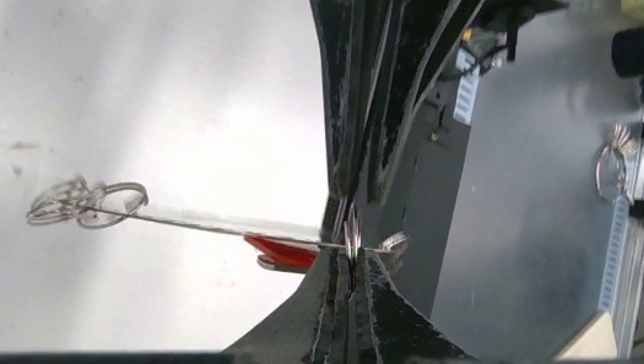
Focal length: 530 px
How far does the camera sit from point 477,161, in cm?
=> 58.2 centimetres
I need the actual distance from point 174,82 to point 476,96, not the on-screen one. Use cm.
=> 33.1 centimetres
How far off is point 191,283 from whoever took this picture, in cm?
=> 40.7 centimetres
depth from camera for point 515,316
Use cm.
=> 62.1 centimetres
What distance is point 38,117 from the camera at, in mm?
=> 353 millimetres
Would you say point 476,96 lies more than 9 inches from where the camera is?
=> yes
